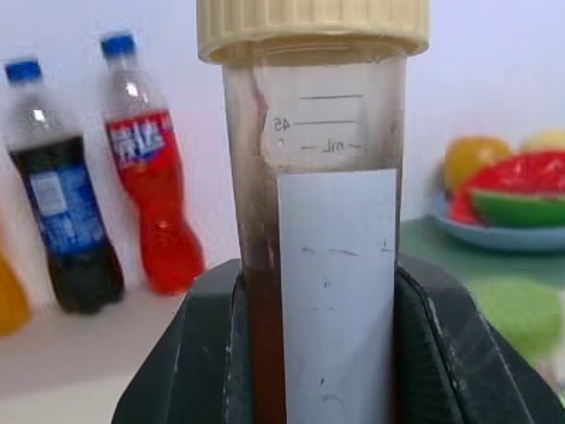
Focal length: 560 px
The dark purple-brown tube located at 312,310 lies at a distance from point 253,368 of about 1.6 cm.
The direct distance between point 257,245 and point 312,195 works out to 1.2 cm.
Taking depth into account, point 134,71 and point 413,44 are 47.3 cm apart.
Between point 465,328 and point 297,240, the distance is 2.5 cm.
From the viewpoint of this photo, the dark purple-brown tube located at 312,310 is 7.9 cm away.
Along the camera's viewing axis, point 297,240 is 7.8 cm out.
